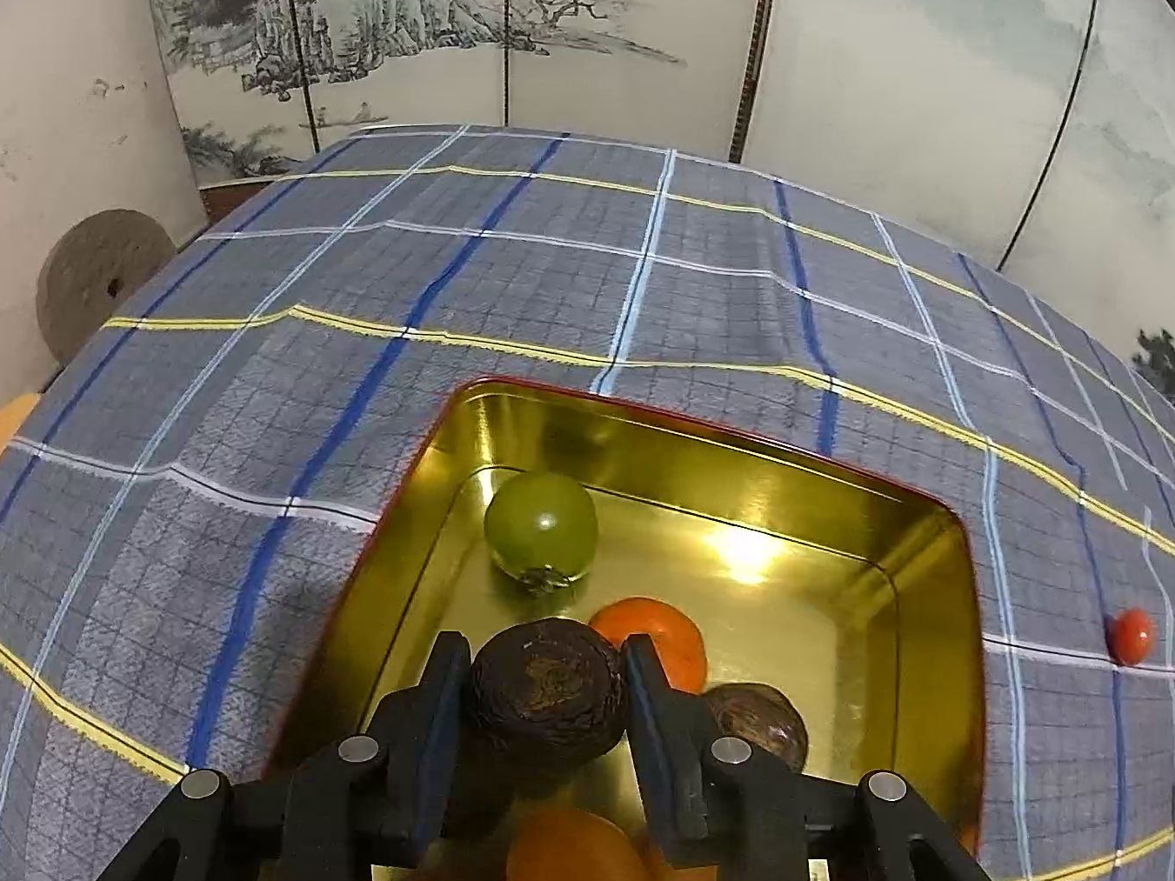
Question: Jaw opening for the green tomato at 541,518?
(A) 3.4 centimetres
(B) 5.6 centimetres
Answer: A

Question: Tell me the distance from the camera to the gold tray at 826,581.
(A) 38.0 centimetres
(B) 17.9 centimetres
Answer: B

